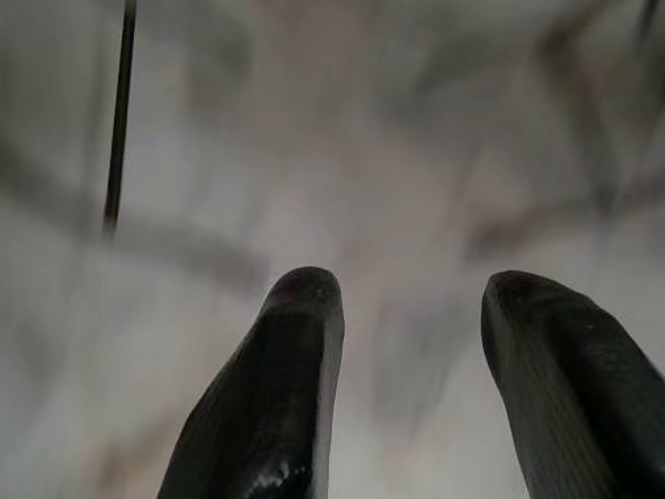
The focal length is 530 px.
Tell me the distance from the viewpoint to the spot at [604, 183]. 1041mm.
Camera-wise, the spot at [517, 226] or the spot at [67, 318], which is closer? The spot at [67, 318].
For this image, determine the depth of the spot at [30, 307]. 806mm.
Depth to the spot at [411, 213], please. 922mm.
